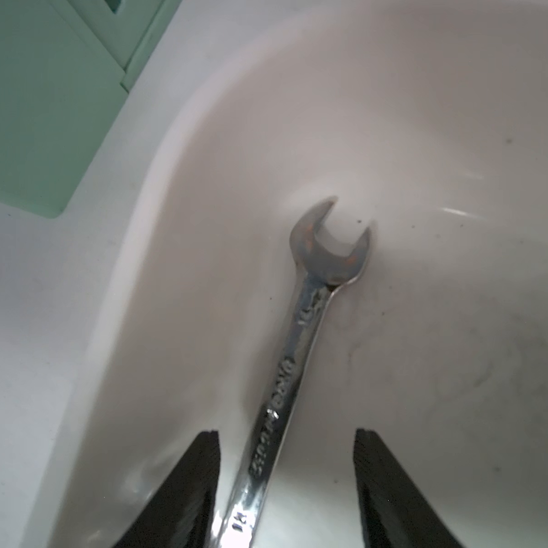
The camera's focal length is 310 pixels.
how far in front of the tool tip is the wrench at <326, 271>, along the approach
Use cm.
4.1
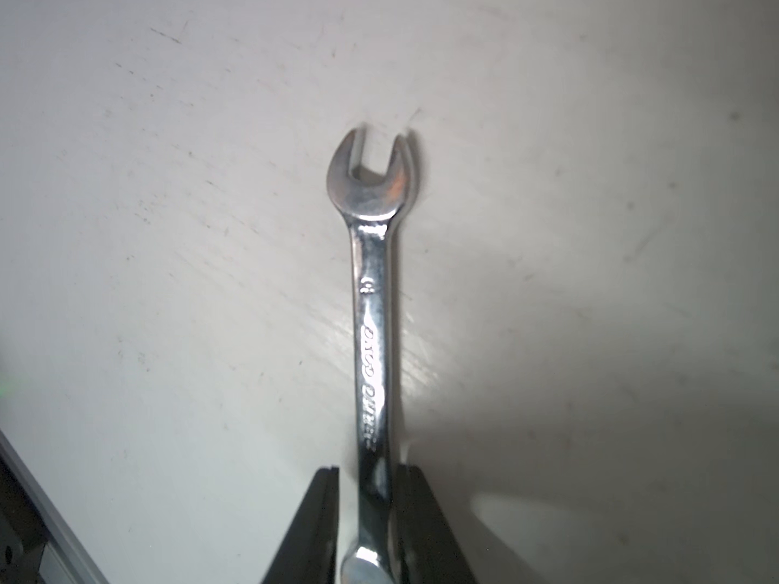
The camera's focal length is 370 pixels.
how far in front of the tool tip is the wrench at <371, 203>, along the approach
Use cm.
2.0
